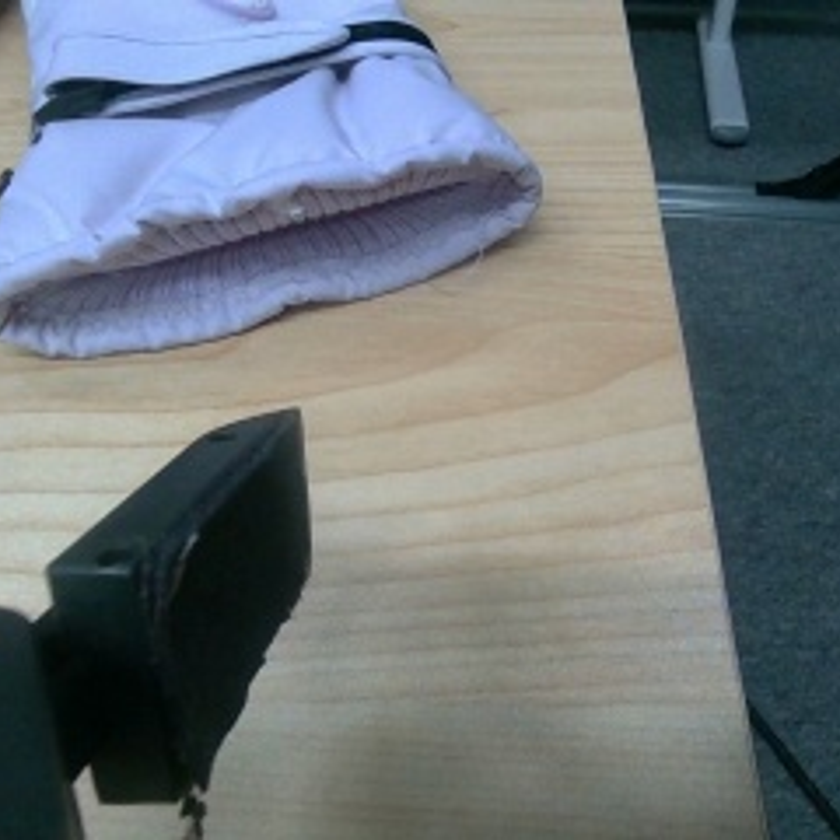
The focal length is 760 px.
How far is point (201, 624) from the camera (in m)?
0.07
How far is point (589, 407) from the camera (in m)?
0.16
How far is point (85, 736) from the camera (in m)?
0.06
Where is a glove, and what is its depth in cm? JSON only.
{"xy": [267, 169], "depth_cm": 15.3}
